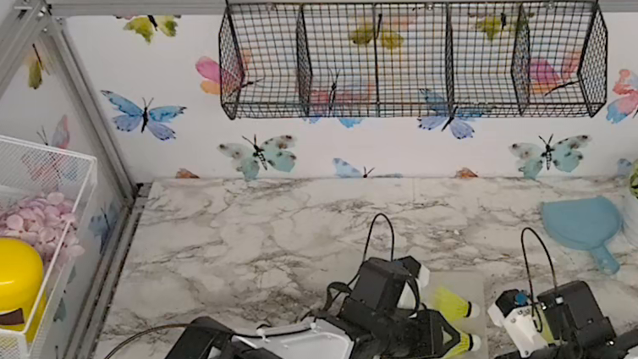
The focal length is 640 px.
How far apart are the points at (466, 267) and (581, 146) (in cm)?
32.9
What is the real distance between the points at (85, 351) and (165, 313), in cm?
13.7
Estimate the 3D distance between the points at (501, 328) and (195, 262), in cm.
56.9
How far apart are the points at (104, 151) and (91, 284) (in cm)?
24.3
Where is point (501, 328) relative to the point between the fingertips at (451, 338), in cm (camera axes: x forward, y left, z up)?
-9.7, -6.0, 2.7
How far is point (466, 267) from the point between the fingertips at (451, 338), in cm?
19.4
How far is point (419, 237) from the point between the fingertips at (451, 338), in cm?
25.7
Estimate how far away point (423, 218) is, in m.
1.192
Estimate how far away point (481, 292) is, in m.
1.014
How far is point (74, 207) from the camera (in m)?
0.733
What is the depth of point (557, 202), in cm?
122.0
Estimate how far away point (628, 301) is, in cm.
107.6
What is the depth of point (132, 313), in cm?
106.0
